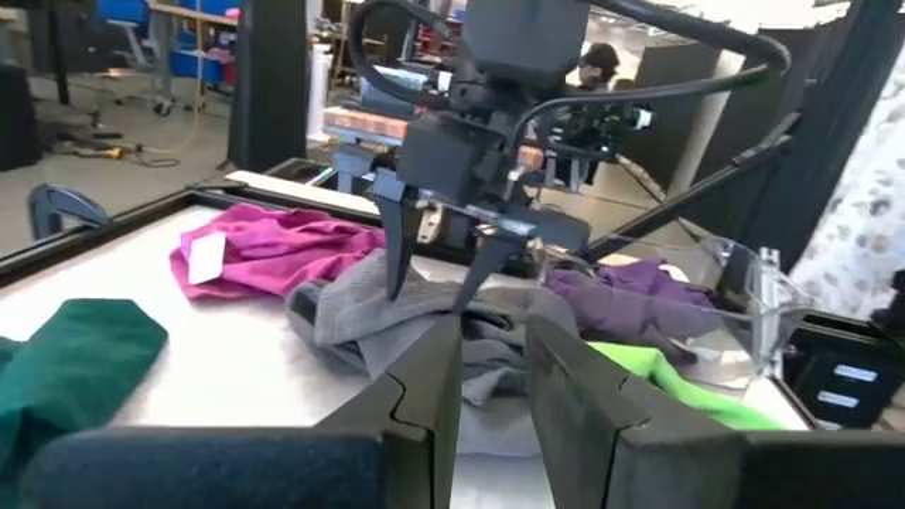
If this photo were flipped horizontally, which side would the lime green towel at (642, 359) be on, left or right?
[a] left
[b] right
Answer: [a] left
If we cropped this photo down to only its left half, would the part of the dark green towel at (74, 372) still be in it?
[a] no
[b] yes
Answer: [b] yes
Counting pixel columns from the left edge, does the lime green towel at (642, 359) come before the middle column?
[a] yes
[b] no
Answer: [b] no
